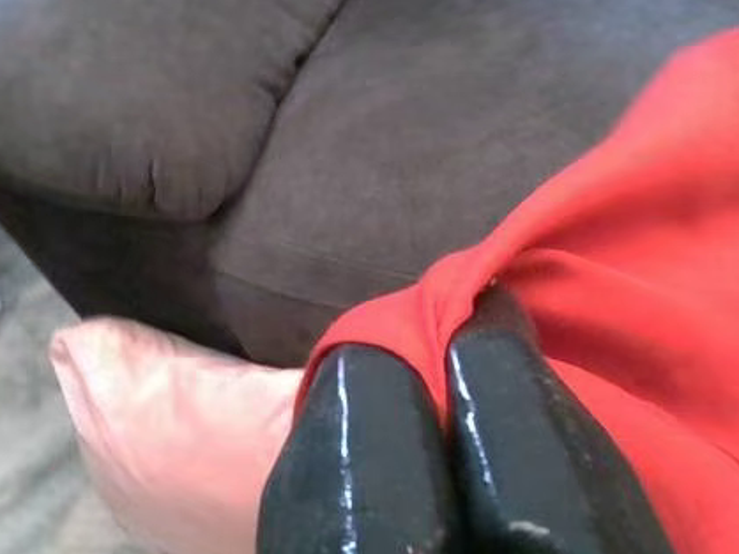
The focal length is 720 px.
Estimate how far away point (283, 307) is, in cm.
52.8
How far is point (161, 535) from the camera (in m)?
0.612
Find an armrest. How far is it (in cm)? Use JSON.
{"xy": [112, 73], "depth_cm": 46.8}
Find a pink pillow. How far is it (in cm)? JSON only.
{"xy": [182, 423], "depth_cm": 56.2}
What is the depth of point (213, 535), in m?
0.580
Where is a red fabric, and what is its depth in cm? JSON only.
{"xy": [649, 268], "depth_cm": 11.5}
